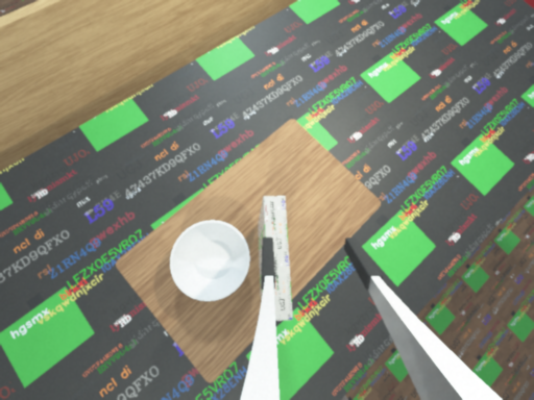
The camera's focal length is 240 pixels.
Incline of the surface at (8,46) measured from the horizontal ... 90°
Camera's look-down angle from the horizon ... 75°
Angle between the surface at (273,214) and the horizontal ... 0°
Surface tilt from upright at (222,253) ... 90°
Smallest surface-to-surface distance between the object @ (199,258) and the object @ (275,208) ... 17 mm
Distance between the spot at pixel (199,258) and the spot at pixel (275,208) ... 222 mm
